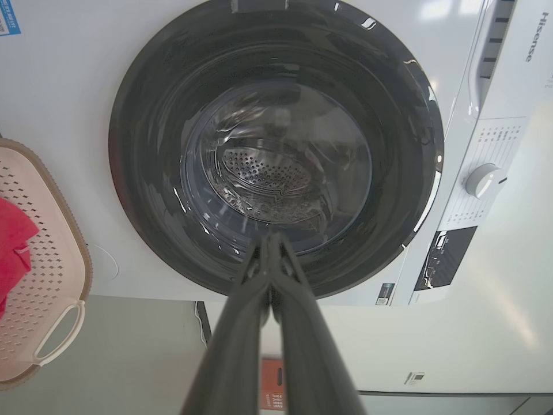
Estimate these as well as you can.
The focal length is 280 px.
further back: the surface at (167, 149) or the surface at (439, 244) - the surface at (439, 244)
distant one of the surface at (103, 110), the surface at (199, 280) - the surface at (199, 280)
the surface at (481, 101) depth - 361 mm
